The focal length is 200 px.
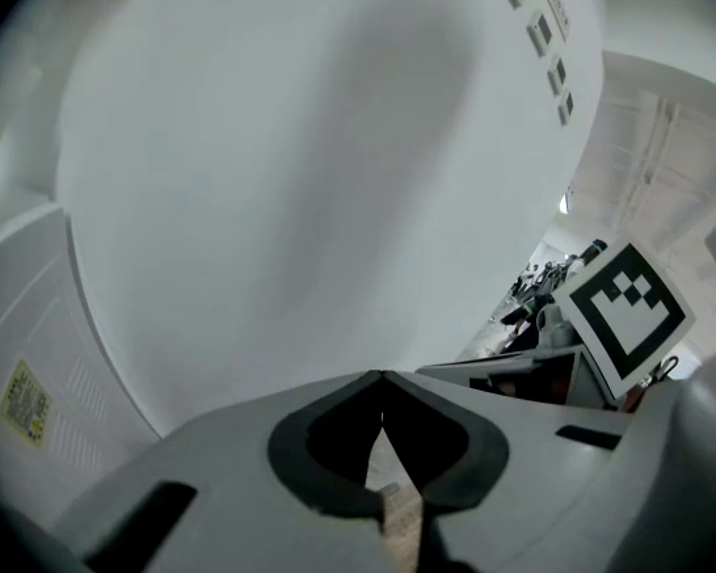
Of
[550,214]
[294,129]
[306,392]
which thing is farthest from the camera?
[550,214]

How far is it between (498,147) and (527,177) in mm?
186

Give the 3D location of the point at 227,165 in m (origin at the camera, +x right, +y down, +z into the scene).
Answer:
(-0.131, -0.116, 0.160)

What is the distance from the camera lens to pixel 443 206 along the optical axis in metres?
0.303

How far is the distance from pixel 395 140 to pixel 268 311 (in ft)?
0.937

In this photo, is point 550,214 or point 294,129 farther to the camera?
point 550,214

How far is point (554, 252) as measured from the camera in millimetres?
4029

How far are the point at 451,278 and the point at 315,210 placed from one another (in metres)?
0.349

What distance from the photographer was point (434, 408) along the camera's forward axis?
6.7 centimetres

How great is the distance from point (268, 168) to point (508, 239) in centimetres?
59.2

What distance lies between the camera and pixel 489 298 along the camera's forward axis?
2.021 ft

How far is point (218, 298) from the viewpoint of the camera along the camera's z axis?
0.230m

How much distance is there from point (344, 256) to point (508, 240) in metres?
0.493

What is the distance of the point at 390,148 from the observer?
214 mm

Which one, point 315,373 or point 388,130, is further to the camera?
point 315,373

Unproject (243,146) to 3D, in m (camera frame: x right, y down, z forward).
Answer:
(-0.115, -0.134, 0.156)

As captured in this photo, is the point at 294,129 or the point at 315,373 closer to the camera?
the point at 294,129

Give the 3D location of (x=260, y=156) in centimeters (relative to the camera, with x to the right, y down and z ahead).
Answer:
(-10.1, -12.9, 16.8)

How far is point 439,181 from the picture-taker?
27.1 centimetres

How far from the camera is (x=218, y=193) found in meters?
0.170

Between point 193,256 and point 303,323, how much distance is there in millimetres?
183

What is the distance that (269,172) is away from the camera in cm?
18.1

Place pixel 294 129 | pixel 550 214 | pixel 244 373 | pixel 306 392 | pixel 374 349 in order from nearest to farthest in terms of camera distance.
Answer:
pixel 306 392, pixel 294 129, pixel 244 373, pixel 374 349, pixel 550 214
